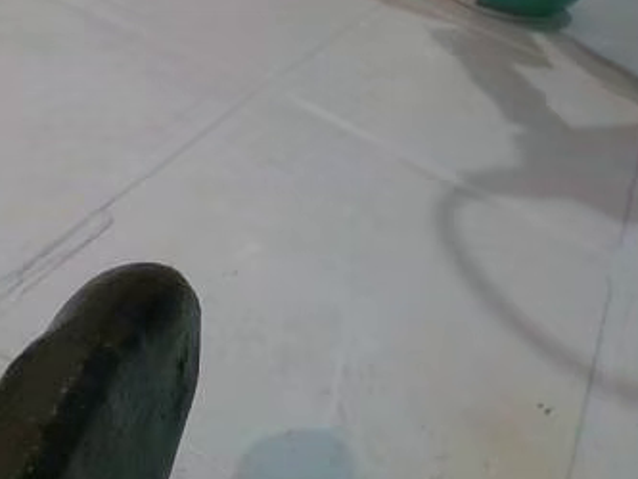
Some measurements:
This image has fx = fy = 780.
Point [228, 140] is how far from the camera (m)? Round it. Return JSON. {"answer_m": 0.20}
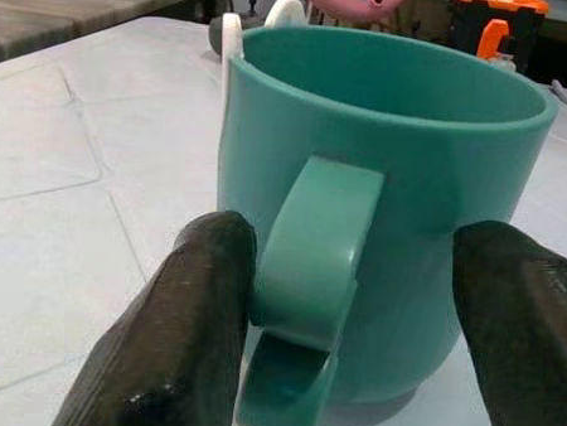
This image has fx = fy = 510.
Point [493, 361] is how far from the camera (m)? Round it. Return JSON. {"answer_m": 0.08}
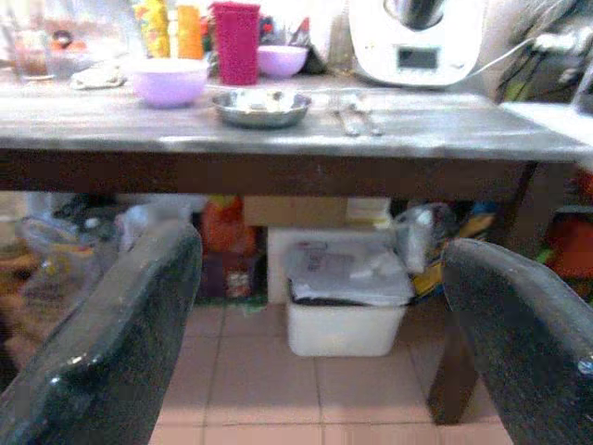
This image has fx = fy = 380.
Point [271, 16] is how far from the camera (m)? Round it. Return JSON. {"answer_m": 0.94}
